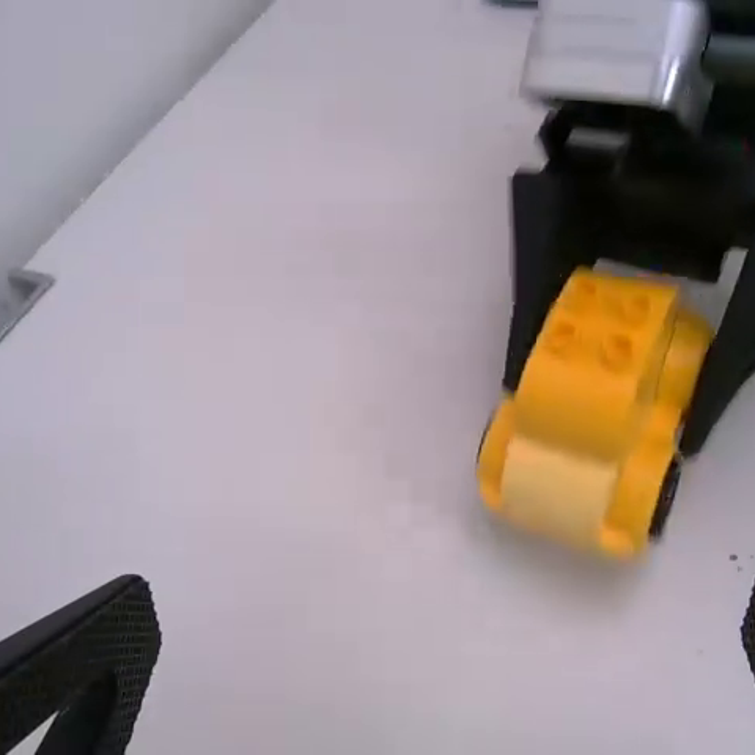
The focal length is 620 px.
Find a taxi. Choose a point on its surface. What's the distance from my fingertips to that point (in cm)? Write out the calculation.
Where the fingertips would meet: at (452, 606), depth ≈ 9.5 cm
Taxi: at (589, 412), depth ≈ 17.0 cm
Ahead = object depth - fingertip depth = 17.0 - 9.5 = 7.5 cm
Right of the fingertips ≈ 3.8 cm
Down from the fingertips ≈ -2.6 cm
Distance = sqrt(ahead^2 + right^2 + down^2) = sqrt(7.5^2 + 3.8^2 + (-2.6)^2) = 8.8 cm
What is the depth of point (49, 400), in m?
0.30
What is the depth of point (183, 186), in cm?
38.4
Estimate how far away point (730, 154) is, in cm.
18.6
